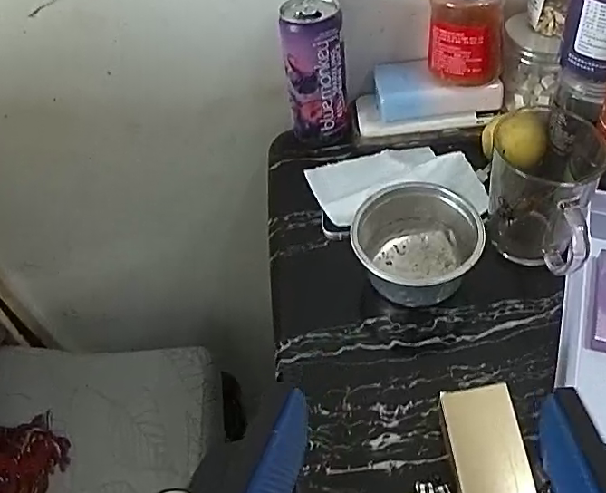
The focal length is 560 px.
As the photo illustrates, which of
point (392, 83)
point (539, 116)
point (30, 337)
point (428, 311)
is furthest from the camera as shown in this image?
point (30, 337)

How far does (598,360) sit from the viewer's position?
0.362 m

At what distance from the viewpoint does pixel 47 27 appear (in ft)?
1.550

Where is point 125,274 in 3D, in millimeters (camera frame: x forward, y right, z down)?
(756, -251, 37)

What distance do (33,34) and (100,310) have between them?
45.8 centimetres

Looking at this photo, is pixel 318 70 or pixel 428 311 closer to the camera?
pixel 428 311

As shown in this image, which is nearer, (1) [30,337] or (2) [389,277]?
(2) [389,277]

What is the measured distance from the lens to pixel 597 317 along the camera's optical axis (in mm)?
368

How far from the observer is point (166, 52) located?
50.7 centimetres

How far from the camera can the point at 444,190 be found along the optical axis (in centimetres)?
42.0

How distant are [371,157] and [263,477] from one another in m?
0.452

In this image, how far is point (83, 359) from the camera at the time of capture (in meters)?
0.762

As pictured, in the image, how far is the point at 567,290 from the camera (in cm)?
37.6

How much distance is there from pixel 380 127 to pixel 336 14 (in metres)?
0.117

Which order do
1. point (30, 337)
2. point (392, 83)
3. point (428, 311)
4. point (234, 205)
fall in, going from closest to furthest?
point (428, 311)
point (392, 83)
point (234, 205)
point (30, 337)

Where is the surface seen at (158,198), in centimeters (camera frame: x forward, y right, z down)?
(65.2, -17.4, -5.7)

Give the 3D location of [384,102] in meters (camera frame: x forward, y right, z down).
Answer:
(0.488, 0.071, -0.130)

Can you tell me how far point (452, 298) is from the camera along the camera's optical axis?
1.383 ft

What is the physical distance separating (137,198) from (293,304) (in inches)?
12.01

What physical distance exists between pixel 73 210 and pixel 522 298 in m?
0.530

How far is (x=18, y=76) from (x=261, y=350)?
58.8 cm

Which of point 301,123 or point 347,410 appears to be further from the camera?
point 301,123

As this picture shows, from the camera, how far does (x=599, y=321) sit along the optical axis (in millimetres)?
365
